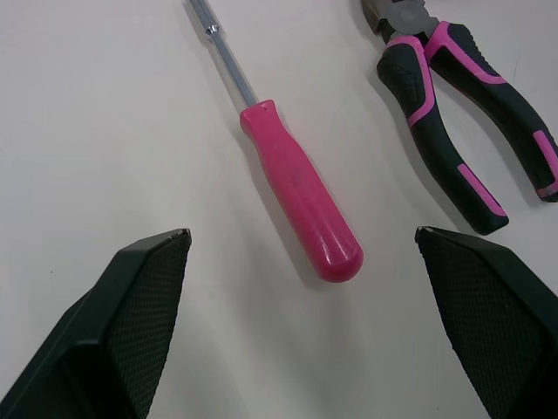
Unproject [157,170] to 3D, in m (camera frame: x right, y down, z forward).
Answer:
(-0.061, -0.022, 0.172)

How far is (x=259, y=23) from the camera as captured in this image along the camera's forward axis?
0.20 metres

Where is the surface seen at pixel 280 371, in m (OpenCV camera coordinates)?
(0.001, 0.065, 0.140)

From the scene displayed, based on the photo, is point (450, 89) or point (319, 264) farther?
point (450, 89)

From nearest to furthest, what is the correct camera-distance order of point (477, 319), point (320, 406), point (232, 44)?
point (477, 319) → point (320, 406) → point (232, 44)

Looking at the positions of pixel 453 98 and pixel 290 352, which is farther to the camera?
pixel 453 98

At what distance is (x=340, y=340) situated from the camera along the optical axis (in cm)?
14.2

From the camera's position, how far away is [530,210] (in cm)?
15.2

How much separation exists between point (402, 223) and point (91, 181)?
0.505ft

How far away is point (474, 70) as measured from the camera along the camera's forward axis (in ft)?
0.52

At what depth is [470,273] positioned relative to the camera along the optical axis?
0.07 meters

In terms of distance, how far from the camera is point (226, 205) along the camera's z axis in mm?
164

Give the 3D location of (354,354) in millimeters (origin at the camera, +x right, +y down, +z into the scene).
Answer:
(31, 58, 139)

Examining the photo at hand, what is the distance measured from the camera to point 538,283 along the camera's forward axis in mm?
63

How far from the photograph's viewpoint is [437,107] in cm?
16.1

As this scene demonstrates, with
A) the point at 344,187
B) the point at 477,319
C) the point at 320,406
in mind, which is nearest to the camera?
the point at 477,319

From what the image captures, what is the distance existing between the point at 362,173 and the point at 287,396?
104 mm

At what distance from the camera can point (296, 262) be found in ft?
0.50

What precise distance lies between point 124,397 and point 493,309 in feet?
0.24

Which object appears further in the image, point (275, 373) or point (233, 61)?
point (233, 61)

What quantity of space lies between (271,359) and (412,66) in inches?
5.91

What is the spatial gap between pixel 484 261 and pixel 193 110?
0.511 ft

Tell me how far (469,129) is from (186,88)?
0.15 metres
